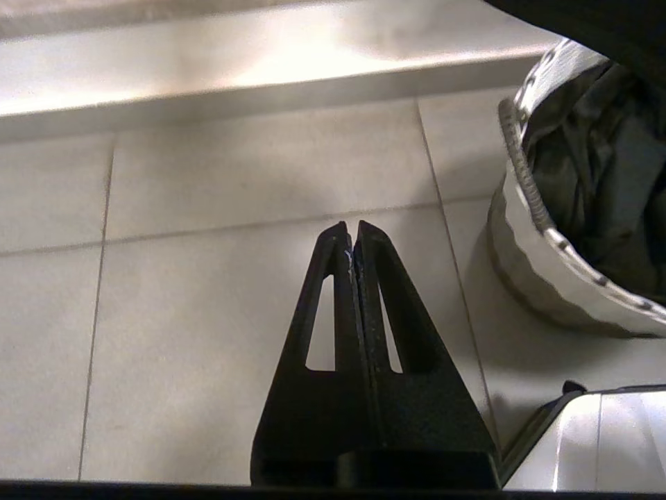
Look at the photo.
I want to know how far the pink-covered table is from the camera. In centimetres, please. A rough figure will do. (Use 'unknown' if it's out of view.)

unknown

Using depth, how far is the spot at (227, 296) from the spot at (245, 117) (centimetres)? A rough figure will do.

36 cm

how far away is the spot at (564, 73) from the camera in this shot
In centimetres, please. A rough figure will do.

52 cm

